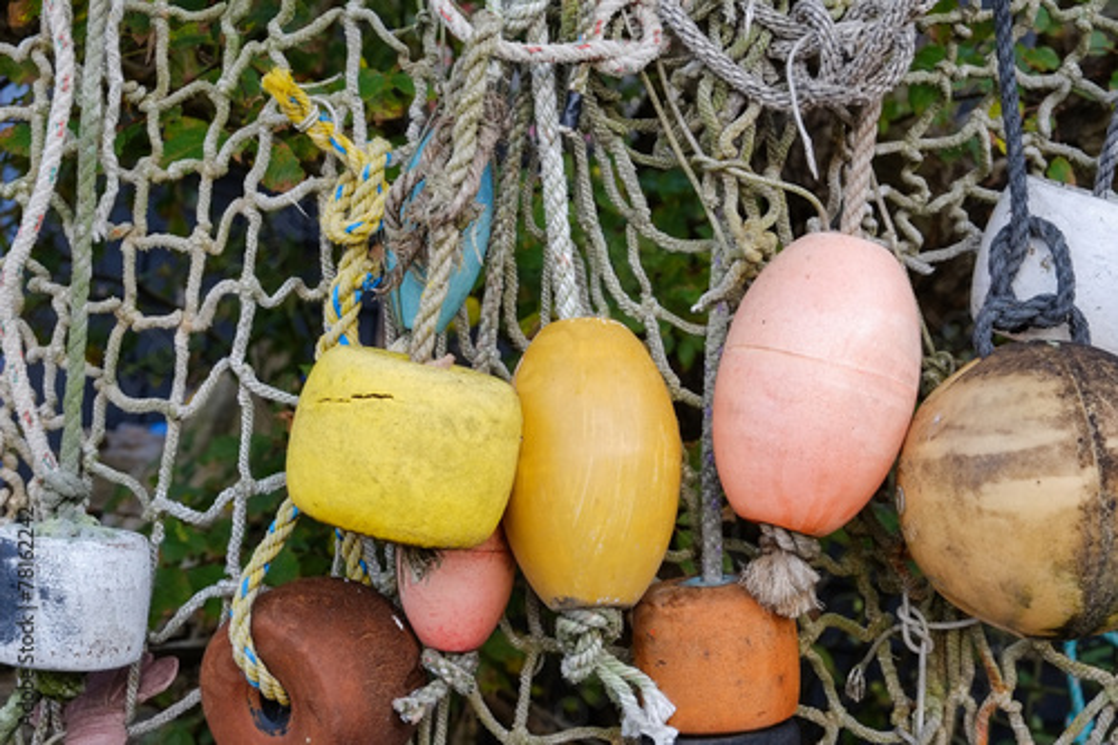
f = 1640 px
The breadth of the orange buoy at (817, 383) is about five inches.
The actual length of the orange buoy at (817, 383) is close to eight inches.
